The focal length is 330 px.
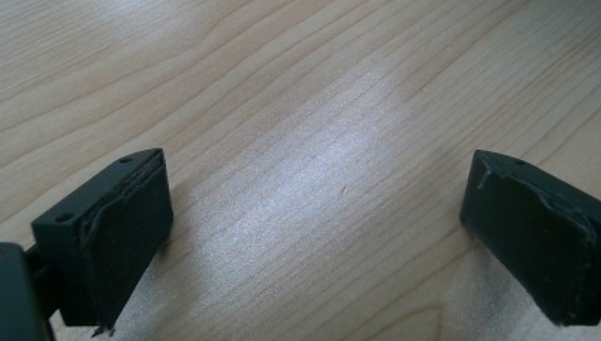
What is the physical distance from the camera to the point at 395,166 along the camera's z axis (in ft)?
0.35

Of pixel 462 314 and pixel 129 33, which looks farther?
pixel 129 33

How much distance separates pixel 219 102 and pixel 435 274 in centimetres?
9.0

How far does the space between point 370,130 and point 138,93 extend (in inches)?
3.31

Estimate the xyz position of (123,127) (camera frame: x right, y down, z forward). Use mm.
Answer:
(-61, -15, 111)

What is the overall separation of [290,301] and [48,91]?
0.370ft

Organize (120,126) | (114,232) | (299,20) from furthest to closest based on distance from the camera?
(299,20)
(120,126)
(114,232)

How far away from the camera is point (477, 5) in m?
0.14

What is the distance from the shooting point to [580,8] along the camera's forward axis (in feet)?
0.46

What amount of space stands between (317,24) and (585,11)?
0.378 ft

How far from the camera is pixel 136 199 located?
73 millimetres

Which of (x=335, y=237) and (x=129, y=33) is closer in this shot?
(x=335, y=237)

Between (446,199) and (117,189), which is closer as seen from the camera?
(117,189)

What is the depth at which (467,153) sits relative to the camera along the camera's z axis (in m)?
0.11

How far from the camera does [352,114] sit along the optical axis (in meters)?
0.12

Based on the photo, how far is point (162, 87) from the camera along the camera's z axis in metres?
0.12

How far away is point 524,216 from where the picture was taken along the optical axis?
67mm

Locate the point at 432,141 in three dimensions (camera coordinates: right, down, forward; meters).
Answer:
(0.045, -0.010, 0.112)

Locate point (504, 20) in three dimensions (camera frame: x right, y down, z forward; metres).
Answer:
(0.086, -0.063, 0.136)

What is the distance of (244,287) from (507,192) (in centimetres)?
7.0

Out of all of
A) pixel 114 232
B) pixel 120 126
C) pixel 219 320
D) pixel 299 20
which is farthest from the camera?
pixel 299 20

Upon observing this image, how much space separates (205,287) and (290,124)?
58 millimetres

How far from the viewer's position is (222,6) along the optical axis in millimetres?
135
